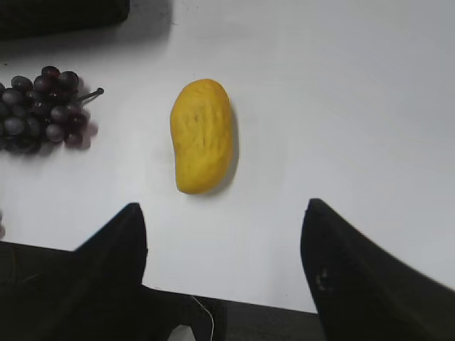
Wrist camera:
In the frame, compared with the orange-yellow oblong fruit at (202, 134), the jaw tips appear lower.
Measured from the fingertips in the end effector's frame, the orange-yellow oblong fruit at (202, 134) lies 0.017 metres to the left, 0.041 metres down and 0.203 metres forward.
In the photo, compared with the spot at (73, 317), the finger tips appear higher.
